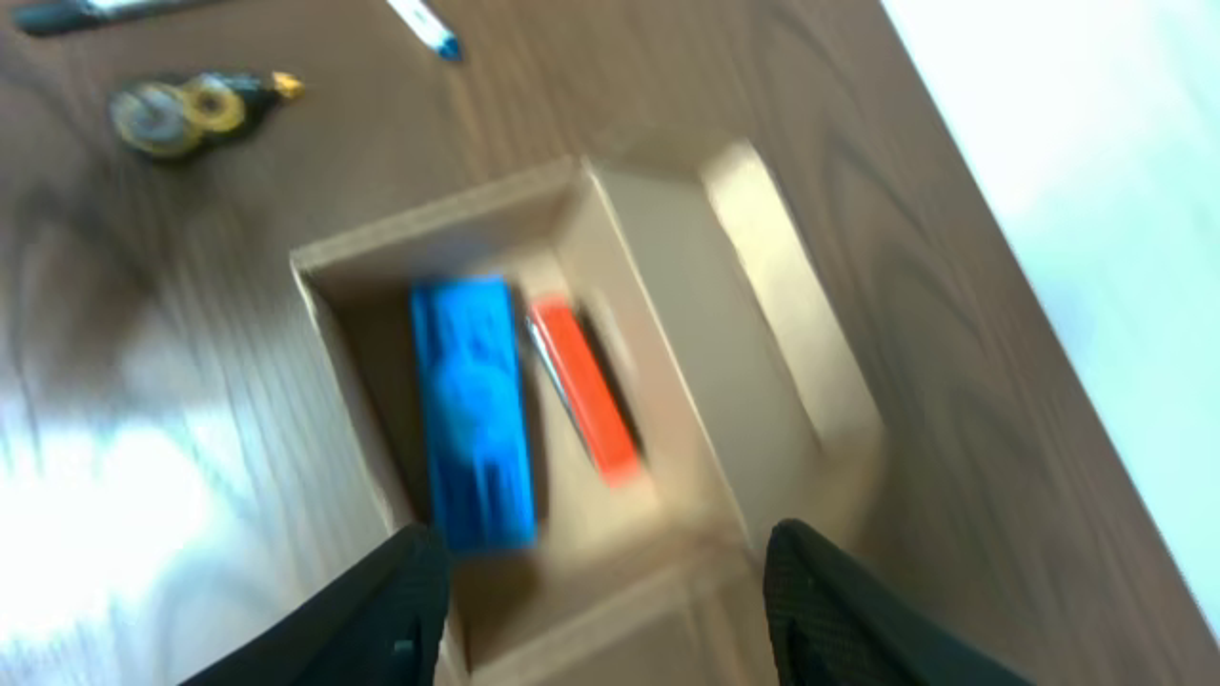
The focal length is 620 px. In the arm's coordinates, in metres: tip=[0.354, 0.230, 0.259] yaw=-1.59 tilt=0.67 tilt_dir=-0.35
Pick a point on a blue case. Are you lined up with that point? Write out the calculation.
Blue case: at (481, 484)
Going straight down, the gripper lands at: (493, 495)
Gap right in the picture ~ -0.007 m
Gap up in the picture ~ 0.005 m
Picture right, in the arm's axes = (cos(yaw), sin(yaw)) = (cos(-1.59), sin(-1.59)) = (-0.019, -1.000)
Picture up, in the arm's axes = (-sin(yaw), cos(yaw)) = (1.000, -0.019)
Move = gap right * picture right + gap up * picture up = -0.007 * (-0.019, -1.000) + 0.005 * (1.000, -0.019) = (0.005, 0.007) m
Target = tip + move = (0.354, 0.230) + (0.005, 0.007) = (0.359, 0.237) m
Length of the move = sqrt(0.005**2 + 0.007**2) = 0.009 m
Lined up (within 0.02 m)? 0.009 < 0.02, so yes
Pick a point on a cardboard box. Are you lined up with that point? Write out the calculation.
Cardboard box: at (645, 229)
Going straight down, the gripper lands at: (493, 495)
Gap right in the picture ~ 0.065 m
Gap up in the picture ~ 0.129 m
Picture right, in the arm's axes = (cos(yaw), sin(yaw)) = (cos(-1.59), sin(-1.59)) = (-0.019, -1.000)
Picture up, in the arm's axes = (-sin(yaw), cos(yaw)) = (1.000, -0.019)
Move = gap right * picture right + gap up * picture up = 0.065 * (-0.019, -1.000) + 0.129 * (1.000, -0.019) = (0.128, -0.067) m
Target = tip + move = (0.354, 0.230) + (0.128, -0.067) = (0.482, 0.163) m
Length of the move = sqrt(0.128**2 + (-0.067)**2) = 0.144 m
Lined up (within 0.02 m)? 0.144 >= 0.02, so no
